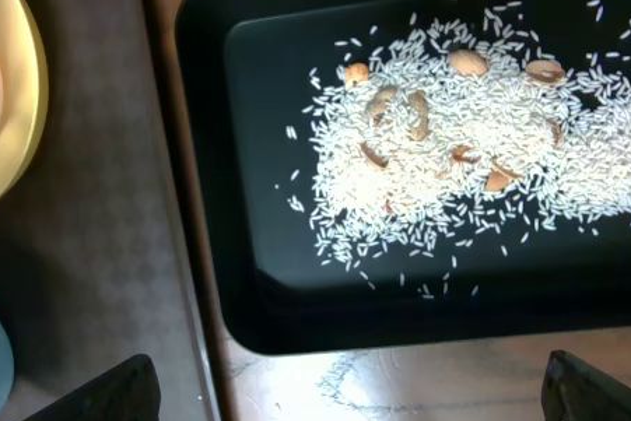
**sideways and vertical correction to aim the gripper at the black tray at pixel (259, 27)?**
left 1.8 inches / up 2.7 inches

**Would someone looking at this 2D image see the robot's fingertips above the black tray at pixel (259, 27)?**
no

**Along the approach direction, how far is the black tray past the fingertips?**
roughly 7.7 inches

